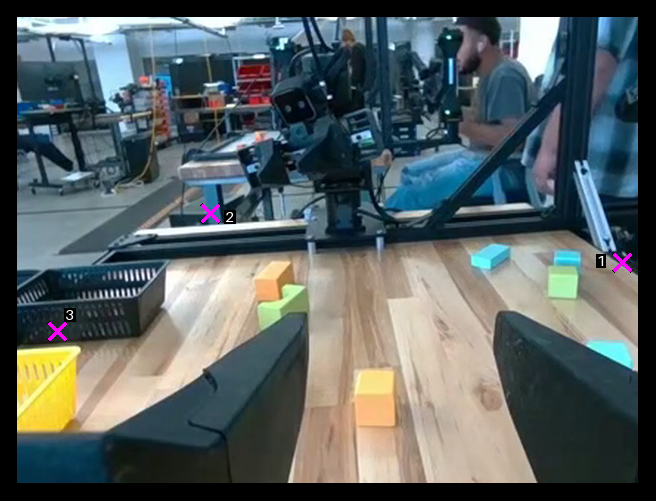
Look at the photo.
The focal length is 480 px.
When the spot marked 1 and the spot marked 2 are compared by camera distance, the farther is the spot marked 2.
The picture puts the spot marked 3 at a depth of five hundred twenty-seven millimetres.
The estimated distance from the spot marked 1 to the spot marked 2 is one thousand four hundred six millimetres.
